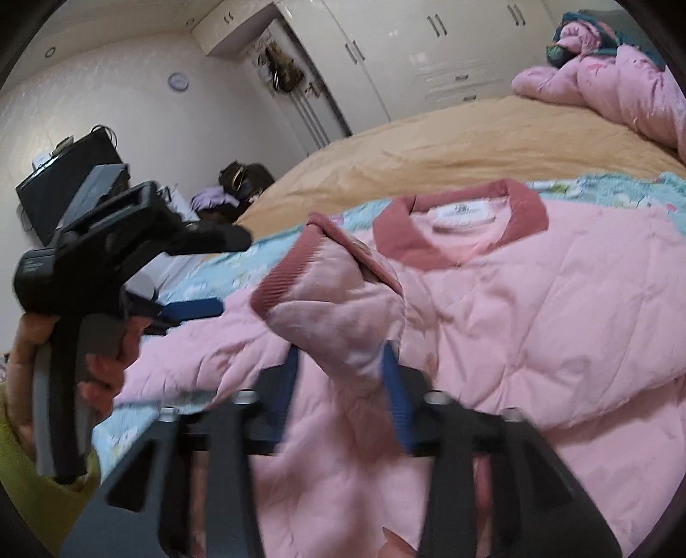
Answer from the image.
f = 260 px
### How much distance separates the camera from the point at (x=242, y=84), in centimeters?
Depth: 234.9 centimeters.

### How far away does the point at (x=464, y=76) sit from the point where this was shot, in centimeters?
Around 157.4 centimeters.

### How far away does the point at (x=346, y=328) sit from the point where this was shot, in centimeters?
I'd estimate 11.8 centimeters.

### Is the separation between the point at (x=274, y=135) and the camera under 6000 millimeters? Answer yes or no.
Yes

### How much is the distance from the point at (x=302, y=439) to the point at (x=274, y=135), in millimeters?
My estimate is 3360 millimeters.

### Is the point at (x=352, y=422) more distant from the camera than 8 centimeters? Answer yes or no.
Yes

